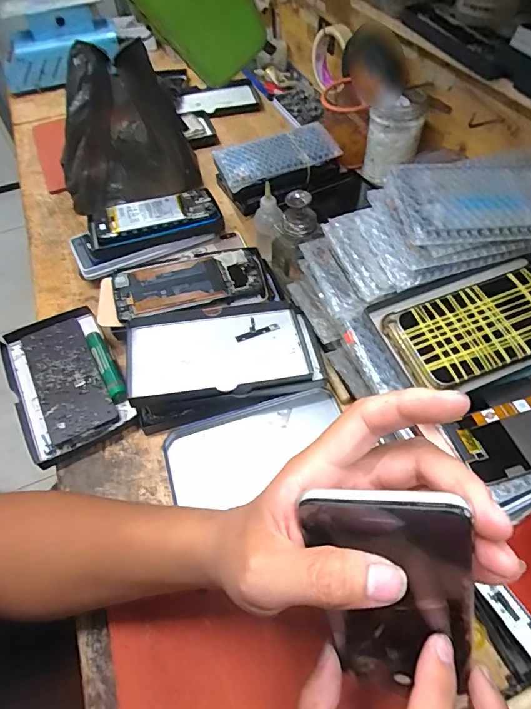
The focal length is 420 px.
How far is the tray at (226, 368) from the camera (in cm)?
44.3
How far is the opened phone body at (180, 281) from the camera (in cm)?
49.5
